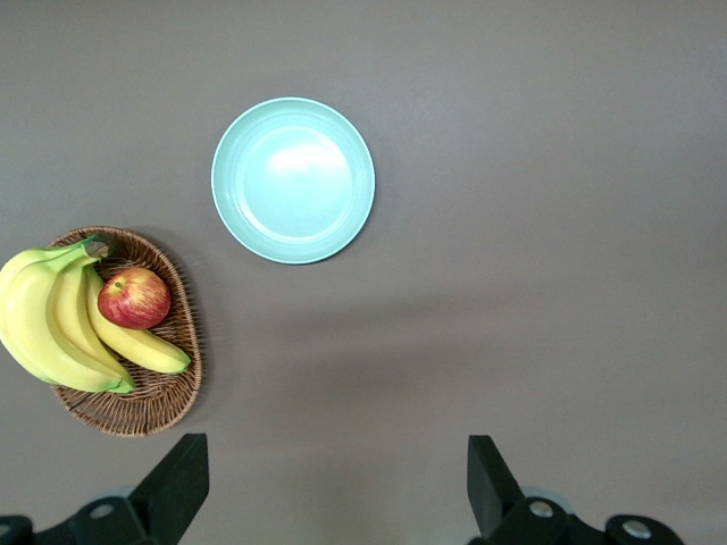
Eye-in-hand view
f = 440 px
1. What depth does the camera see the spot at [684, 108] at, in centimetres?
Roughly 53.3 cm from the viewpoint.
2. Length of the straight line joining the spot at [142, 380] and the spot at [684, 108], in centimetres?
Close to 77.5 cm.
3. checking depth order, the spot at [36, 327] or the spot at [205, 177] nearer the camera?
Closer: the spot at [36, 327]
4. Find the depth of the spot at [150, 42]. Answer in centimetres.
It's about 53.0 cm away.
5. Estimate how far from the lens the spot at [106, 17] is. Answer in centimetres.
It's about 52.6 cm away.
6. Distance between the spot at [562, 153] and the spot at [106, 17] please
Answer in centimetres.
That's roughly 58.0 cm.
